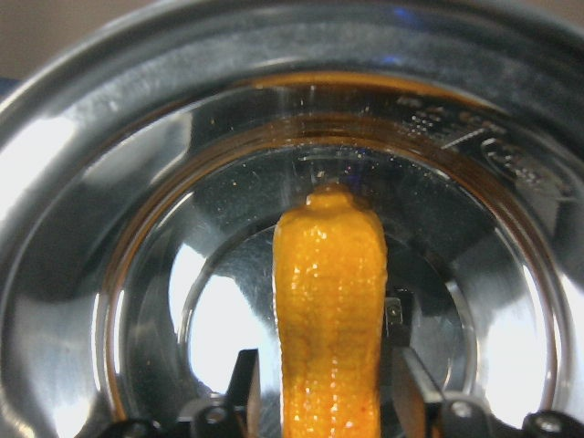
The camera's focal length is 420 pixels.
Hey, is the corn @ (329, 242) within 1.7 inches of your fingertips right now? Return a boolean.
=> false
